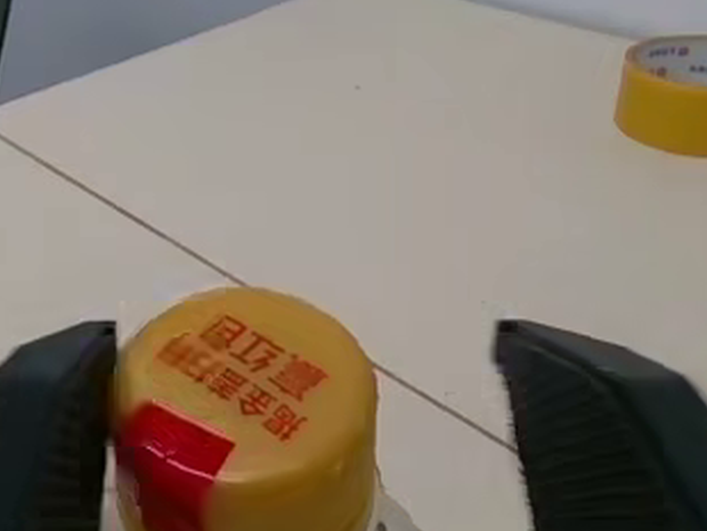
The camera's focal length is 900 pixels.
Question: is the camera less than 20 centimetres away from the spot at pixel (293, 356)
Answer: yes

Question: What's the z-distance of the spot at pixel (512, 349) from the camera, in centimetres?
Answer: Somewhere near 9.5 centimetres.

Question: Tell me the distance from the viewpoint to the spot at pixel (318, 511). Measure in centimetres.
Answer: Roughly 9.0 centimetres.

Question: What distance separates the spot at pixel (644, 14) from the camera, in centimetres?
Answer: Depth: 65.2 centimetres.

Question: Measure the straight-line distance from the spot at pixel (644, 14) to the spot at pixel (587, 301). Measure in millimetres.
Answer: Best guess: 326 millimetres.

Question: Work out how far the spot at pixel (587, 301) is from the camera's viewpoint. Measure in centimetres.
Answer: It's about 40.5 centimetres away.

